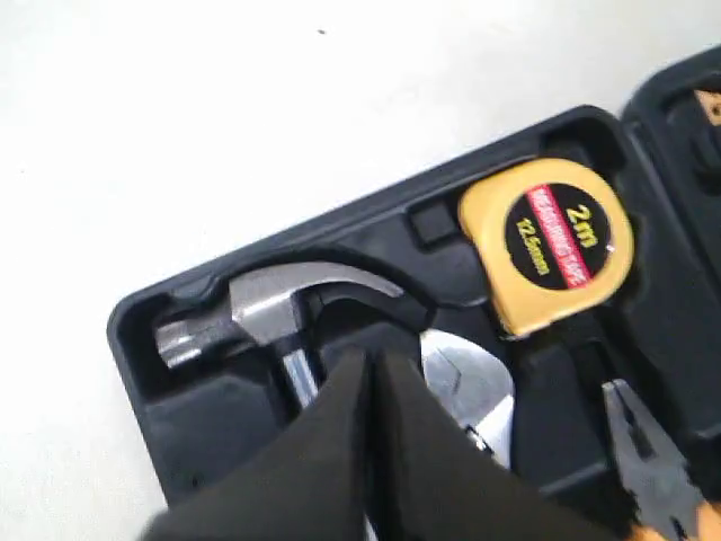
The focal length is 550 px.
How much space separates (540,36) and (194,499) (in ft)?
0.815

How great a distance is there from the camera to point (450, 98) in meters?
0.250

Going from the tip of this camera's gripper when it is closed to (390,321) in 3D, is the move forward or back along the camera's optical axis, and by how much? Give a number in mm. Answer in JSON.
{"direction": "forward", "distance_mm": 101}

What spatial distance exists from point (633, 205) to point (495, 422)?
100mm

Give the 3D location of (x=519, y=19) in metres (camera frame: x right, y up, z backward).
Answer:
(0.073, 0.103, -0.253)

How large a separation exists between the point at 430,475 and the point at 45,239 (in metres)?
0.233

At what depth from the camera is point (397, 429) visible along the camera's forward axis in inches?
3.25

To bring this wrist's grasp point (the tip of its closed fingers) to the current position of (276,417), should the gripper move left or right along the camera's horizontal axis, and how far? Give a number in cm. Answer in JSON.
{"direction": "left", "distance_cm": 3.3}

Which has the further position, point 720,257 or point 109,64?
point 109,64

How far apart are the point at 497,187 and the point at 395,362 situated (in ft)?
0.426

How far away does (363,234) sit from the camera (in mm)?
219

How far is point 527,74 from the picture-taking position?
25.0 centimetres

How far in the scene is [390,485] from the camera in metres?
0.081

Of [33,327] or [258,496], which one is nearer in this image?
[258,496]

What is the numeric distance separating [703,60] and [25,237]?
0.975 feet

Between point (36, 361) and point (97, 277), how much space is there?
44 mm

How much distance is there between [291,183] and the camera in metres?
0.247

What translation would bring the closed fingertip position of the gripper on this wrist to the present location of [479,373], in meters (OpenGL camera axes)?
(0.044, -0.014, -0.093)

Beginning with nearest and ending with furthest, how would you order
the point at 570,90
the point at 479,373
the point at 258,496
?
1. the point at 258,496
2. the point at 479,373
3. the point at 570,90

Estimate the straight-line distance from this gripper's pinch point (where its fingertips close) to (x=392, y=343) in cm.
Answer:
9.9

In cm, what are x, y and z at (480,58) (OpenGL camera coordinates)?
(5.5, 8.6, -25.1)

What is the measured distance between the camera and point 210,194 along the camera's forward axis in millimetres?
247

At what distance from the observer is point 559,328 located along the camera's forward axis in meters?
0.226

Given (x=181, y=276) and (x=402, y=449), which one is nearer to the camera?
(x=402, y=449)

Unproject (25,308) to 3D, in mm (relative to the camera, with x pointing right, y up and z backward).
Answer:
(-146, -26, -244)

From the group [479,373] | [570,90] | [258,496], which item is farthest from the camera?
[570,90]

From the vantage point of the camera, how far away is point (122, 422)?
0.240 metres
